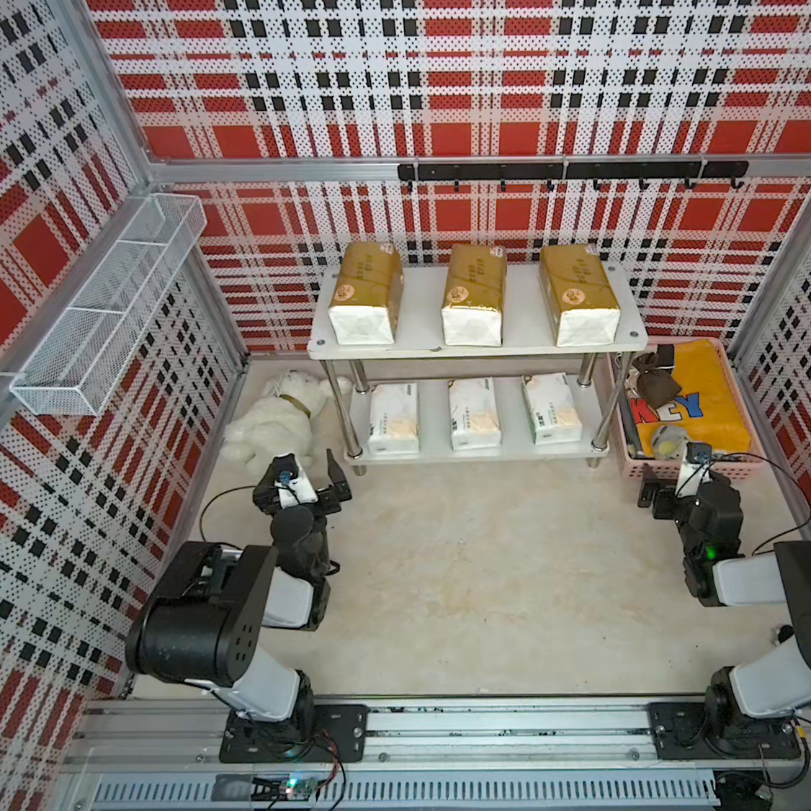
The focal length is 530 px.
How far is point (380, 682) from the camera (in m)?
0.808
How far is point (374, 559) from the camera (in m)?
0.923
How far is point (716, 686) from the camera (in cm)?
68.3
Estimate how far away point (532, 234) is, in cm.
105.6
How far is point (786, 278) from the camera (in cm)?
107.1
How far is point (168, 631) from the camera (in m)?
0.457
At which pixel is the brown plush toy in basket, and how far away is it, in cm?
(657, 387), 104.4 cm
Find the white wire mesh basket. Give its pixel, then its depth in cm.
(103, 323), 75.7 cm
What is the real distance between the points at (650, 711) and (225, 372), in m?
1.099
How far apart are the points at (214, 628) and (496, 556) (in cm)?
56.3
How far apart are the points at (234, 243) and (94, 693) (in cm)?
80.9
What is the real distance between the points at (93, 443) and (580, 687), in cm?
82.4
